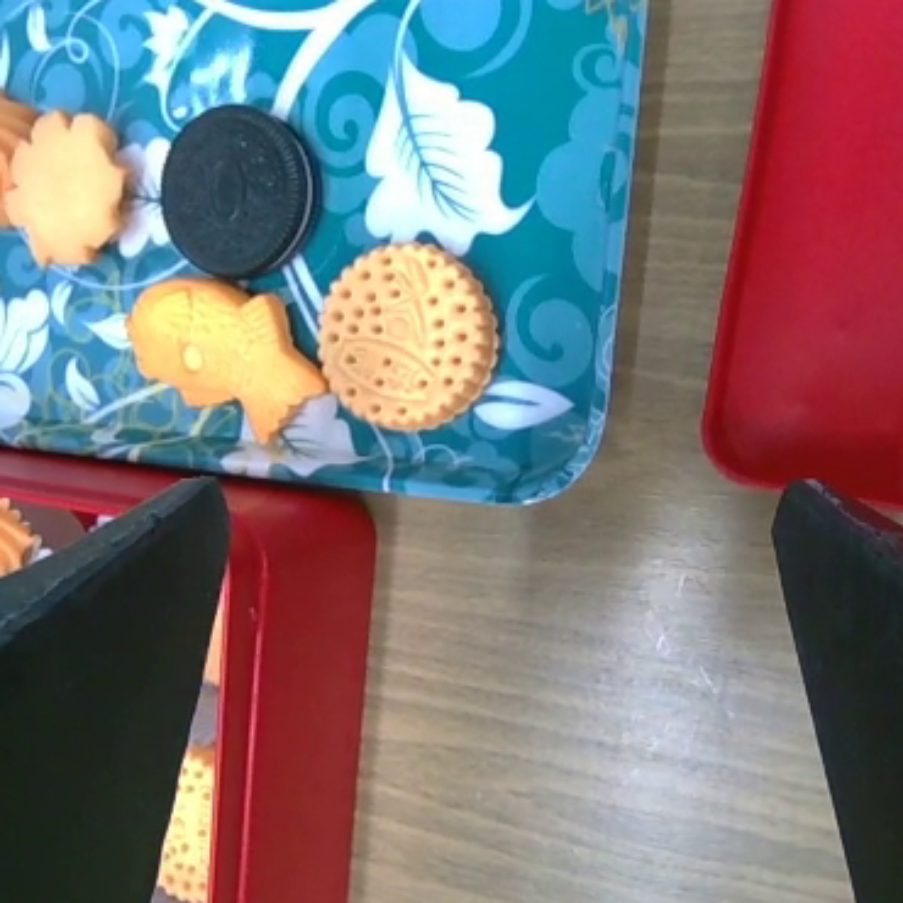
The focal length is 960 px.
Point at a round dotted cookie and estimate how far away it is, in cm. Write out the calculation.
Position in the image: (411, 325)
Opposite edges: (410, 245), (410, 430)
Apparent span = 430 − 245 = 185 px
Real span ≈ 4.7 cm
Distance from the camera = focal length × real span / apparent span = 960 × 4.7 / 185 = 24.4 cm
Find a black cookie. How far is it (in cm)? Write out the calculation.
Position in the image: (242, 194)
Opposite edges: (200, 268), (275, 119)
Apparent span = √((275 − 200)² + (268 − 119)²) = 167 px
Real span ≈ 4.4 cm
Distance from the camera = focal length × real span / apparent span = 960 × 4.4 / 167 = 25.3 cm
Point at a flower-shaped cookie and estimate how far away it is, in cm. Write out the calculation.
Position in the image: (69, 179)
Opposite edges: (59, 261), (72, 118)
Apparent span = √((72 − 59)² + (261 − 118)²) = 144 px
Real span ≈ 4.0 cm
Distance from the camera = focal length × real span / apparent span = 960 × 4.0 / 144 = 26.7 cm
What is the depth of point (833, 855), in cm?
23.1
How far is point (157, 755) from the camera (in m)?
0.128
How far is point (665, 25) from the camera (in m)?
0.229
